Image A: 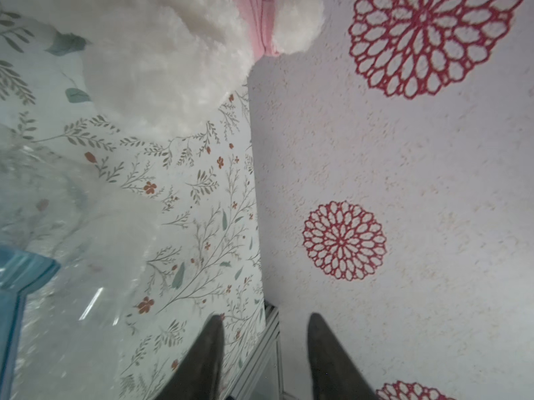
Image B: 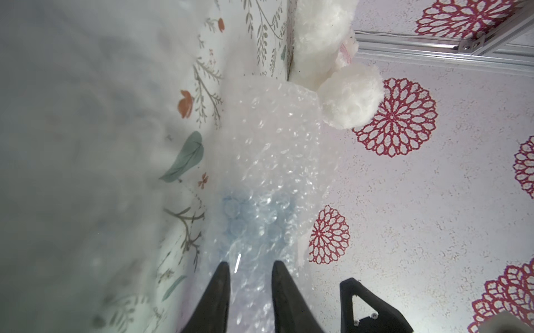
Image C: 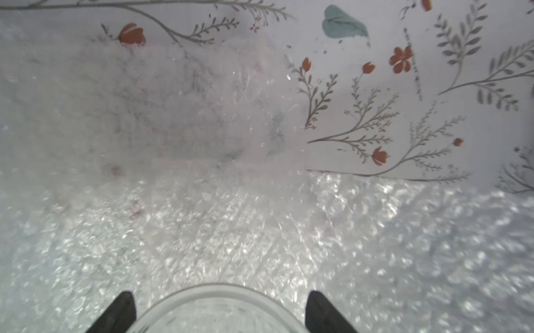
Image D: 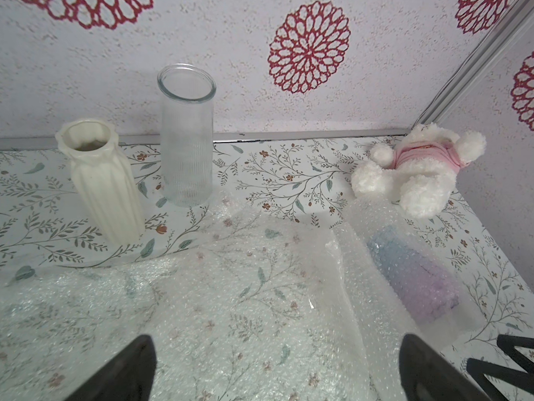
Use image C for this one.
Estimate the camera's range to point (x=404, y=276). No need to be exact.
Somewhere near 19 cm.
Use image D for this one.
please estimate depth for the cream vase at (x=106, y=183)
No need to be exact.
Estimated at 28 cm.
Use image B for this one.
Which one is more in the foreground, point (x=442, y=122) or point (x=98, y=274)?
That would be point (x=98, y=274).
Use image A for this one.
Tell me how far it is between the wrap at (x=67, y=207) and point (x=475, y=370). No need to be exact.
My estimate is 66 cm.
